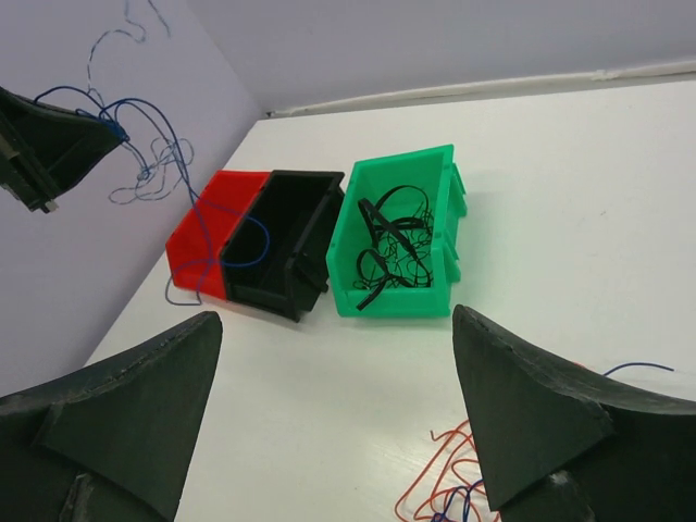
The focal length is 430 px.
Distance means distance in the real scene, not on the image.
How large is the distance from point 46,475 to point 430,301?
1.193 feet

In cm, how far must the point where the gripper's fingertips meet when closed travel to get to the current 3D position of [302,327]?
36.6

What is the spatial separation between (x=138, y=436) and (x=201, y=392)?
0.121ft

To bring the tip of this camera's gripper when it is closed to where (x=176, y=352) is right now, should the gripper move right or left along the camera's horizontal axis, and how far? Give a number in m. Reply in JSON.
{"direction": "left", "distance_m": 0.040}

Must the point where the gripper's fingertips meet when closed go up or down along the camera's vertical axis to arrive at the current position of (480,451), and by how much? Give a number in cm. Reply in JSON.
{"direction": "down", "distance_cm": 3.3}

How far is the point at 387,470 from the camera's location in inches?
14.62

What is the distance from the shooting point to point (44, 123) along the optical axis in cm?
30.6

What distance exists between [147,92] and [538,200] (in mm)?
626

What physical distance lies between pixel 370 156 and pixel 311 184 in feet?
0.44

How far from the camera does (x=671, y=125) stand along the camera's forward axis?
0.44m

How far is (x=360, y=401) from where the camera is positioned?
420 millimetres

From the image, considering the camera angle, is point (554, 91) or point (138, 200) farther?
point (138, 200)

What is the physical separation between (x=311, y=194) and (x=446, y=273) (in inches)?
9.50

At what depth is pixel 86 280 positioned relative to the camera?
0.67m

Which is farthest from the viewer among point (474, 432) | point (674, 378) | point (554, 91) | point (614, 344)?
point (554, 91)

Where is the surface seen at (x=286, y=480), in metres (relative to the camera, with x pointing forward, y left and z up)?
(0.406, 0.061, -0.206)

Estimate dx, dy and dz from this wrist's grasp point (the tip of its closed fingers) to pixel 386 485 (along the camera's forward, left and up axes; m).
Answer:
(0.216, -0.036, -0.170)

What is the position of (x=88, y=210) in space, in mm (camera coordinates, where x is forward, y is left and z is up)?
(656, 403, 82)

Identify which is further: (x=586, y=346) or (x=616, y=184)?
(x=616, y=184)

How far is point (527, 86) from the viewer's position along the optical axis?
594 millimetres

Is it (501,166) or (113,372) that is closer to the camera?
(113,372)

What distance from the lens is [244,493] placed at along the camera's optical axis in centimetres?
41.7

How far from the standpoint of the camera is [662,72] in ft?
1.63

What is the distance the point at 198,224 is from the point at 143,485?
0.57 m

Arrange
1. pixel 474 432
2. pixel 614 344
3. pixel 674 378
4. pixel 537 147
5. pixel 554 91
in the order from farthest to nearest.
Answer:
pixel 554 91, pixel 537 147, pixel 614 344, pixel 674 378, pixel 474 432

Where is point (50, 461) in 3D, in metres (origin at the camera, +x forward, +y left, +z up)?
(0.065, 0.046, -0.030)

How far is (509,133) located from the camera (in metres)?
0.54
